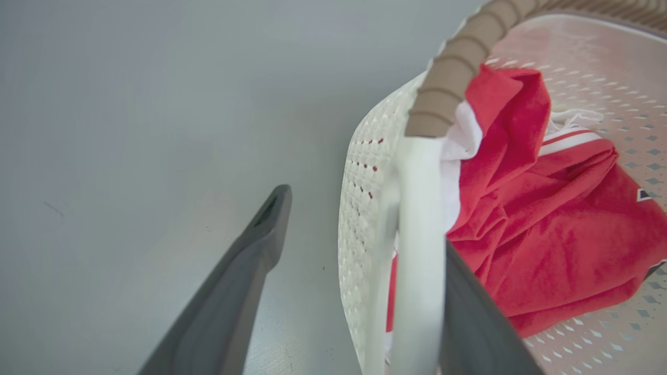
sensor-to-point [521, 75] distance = 0.13 metres
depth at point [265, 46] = 0.20 metres
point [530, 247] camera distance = 0.19 metres
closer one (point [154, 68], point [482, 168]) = Point [482, 168]
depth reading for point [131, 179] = 0.19 metres
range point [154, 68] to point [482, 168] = 0.23 metres
